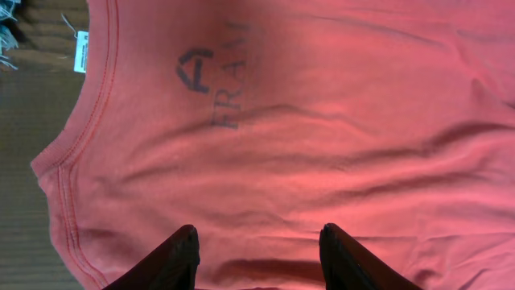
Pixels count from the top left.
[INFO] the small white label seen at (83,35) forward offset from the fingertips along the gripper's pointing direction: 0.152 meters.
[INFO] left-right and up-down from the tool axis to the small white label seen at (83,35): Left 0.140 meters; up 0.060 meters.
